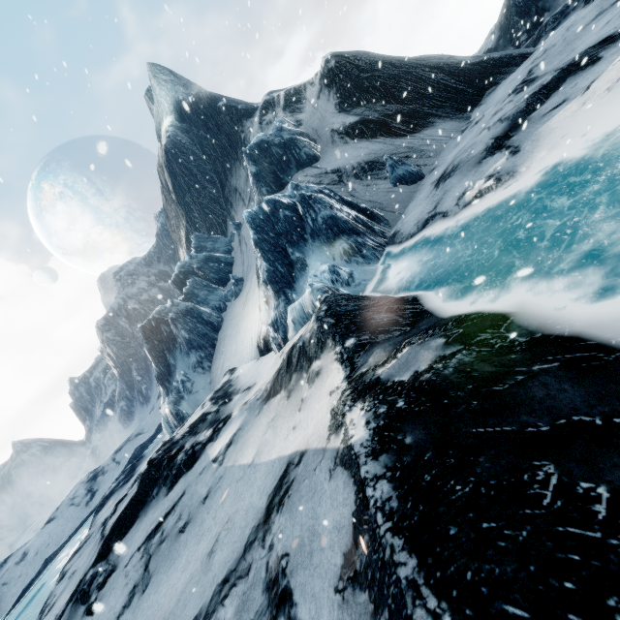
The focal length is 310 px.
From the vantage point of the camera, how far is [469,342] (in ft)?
13.5

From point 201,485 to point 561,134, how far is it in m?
13.1

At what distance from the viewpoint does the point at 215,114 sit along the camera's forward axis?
36281 mm

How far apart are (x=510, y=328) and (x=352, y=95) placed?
76.7 ft

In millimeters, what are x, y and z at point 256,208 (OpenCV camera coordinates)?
(-3049, -5740, 17578)

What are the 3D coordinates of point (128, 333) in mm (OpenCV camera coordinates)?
(-37756, 4933, 64438)

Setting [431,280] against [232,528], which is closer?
[232,528]

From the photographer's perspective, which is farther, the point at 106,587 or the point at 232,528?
the point at 106,587

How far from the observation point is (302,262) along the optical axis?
14.8 meters

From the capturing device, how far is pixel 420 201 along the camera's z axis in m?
13.5

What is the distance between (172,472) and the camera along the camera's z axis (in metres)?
10.5

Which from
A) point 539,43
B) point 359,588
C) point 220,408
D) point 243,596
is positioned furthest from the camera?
point 539,43

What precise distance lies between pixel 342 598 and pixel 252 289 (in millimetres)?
19504

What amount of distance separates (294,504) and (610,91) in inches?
427

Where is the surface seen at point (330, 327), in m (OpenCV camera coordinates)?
(0.50, 0.43, 7.38)

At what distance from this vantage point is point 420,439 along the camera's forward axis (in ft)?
10.4

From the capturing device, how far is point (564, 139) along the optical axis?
7328 mm

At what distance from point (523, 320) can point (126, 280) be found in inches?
3201

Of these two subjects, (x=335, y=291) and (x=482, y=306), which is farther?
(x=335, y=291)

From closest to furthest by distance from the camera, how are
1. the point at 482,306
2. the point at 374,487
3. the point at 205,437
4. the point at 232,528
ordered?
the point at 374,487
the point at 482,306
the point at 232,528
the point at 205,437

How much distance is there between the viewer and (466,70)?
20.1 metres

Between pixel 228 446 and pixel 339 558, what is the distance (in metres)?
6.87

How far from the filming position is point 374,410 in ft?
12.7
